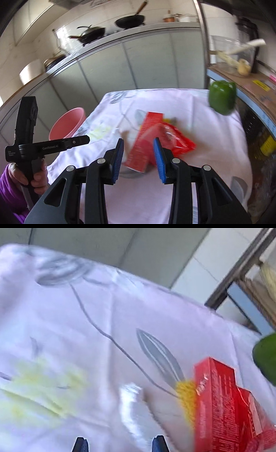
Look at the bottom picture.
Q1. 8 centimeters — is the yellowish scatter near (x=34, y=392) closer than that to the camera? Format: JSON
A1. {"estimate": false}

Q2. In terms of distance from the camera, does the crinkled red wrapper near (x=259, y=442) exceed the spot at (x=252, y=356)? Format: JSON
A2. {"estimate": false}

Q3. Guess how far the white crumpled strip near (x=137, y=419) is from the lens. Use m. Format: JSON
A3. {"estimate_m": 0.207}

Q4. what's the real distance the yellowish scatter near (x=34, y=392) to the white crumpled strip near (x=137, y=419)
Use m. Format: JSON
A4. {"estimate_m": 0.094}

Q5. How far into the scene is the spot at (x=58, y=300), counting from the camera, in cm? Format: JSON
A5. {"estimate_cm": 26.6}

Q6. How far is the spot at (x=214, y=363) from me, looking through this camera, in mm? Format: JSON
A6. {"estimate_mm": 247}

